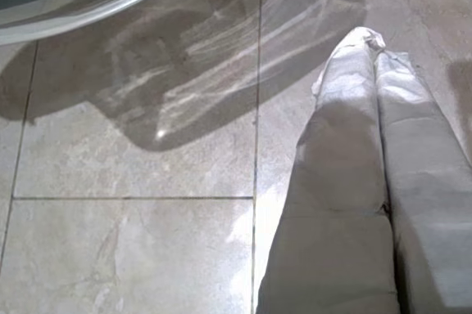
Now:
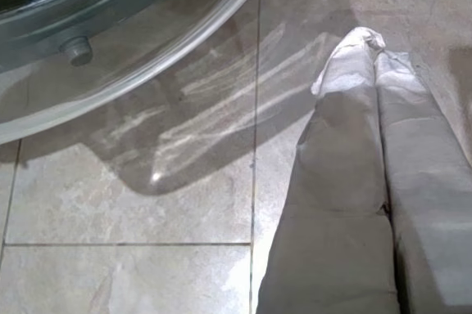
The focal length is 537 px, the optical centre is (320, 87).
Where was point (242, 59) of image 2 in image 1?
[244, 21]
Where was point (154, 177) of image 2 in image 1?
[159, 134]
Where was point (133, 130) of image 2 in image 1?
[138, 89]
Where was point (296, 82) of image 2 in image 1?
[297, 42]
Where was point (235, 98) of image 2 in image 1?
[238, 58]
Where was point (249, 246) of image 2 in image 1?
[252, 200]
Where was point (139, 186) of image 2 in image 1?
[144, 142]
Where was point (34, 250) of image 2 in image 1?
[42, 203]
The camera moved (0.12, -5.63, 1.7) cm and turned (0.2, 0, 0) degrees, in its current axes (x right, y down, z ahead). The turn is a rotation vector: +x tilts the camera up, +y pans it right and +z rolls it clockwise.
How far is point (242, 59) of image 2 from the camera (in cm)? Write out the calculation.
Match in image 1: (244, 21)
Lens distortion: small
With the camera's turn undone = (244, 21) rotated by (-0.2, 0, 0) degrees = (244, 23)
Disparity in y = 23 - 59 = -36 px
Pixels from centre = 23 - 87 = -64 px
Depth = (focal length × move down - pixels from centre × move ahead) / disparity = (537 × (-5.63) - (-64) × 1.7) / (-36) = (-3023.31 - (-108.8)) / (-36) = -2914.51 / (-36) = 81.0 cm
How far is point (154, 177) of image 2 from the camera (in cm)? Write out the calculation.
Match in image 1: (159, 134)
Lens distortion: small
With the camera's turn undone = (159, 134) rotated by (-0.2, 0, 0) degrees = (159, 136)
Disparity in y = 136 - 177 = -41 px
Pixels from centre = 136 - 87 = 49 px
Depth = (focal length × move down - pixels from centre × move ahead) / disparity = (537 × (-5.63) - 49 × 1.7) / (-41) = (-3023.31 - 83.3) / (-41) = -3106.61 / (-41) = 75.8 cm
